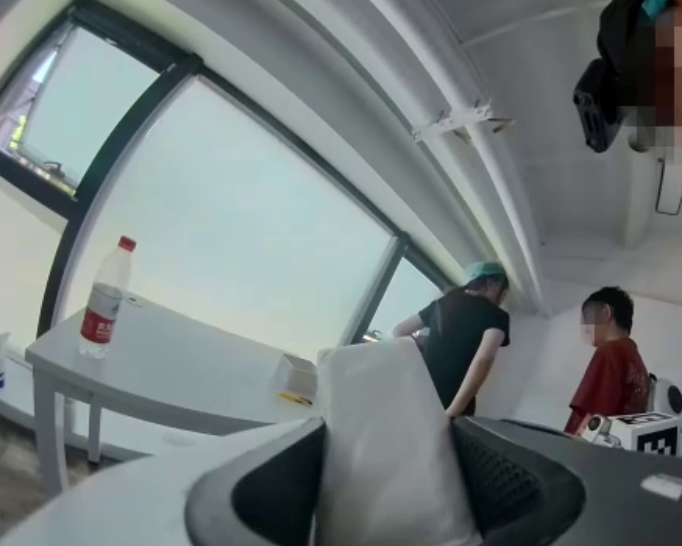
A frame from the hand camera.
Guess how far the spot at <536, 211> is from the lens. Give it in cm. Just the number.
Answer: 252.7
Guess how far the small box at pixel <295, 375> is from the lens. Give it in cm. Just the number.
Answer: 68.0
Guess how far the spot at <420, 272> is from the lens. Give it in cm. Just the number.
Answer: 206.0
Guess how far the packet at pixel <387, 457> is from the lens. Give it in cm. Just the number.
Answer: 8.6
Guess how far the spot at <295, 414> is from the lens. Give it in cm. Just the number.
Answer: 55.3
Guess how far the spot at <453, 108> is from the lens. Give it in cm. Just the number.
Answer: 86.3
